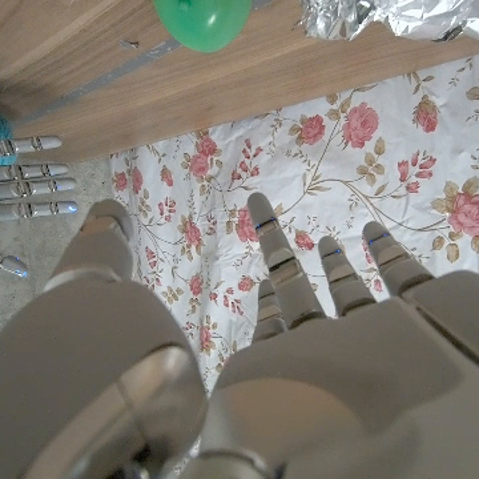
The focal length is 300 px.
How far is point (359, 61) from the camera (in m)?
0.41
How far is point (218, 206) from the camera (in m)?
0.69
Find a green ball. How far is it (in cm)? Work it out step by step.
Pixel: (205, 21)
Edges: (165, 26), (242, 26)
Size in the image = 242 - 165 = 77 px
Physical size ~ 5.3 cm
Depth = focal length * physical size / size in the image = 300 * 5.3 / 77 = 20.6 cm
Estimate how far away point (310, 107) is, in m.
0.55
